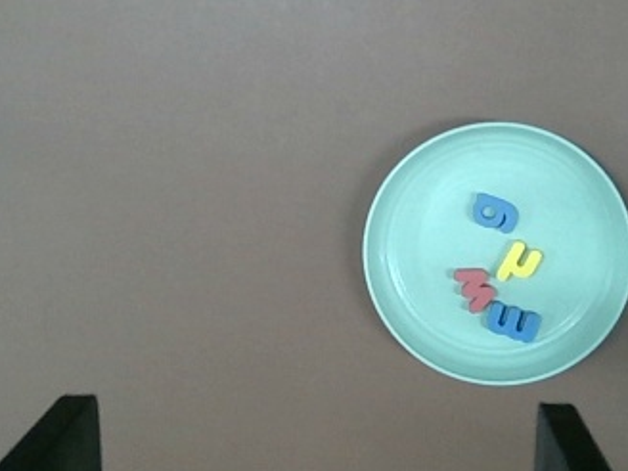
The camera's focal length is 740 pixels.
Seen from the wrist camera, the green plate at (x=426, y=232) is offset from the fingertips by 5.6 centimetres right.
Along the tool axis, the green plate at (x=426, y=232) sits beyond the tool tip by 41.3 centimetres.
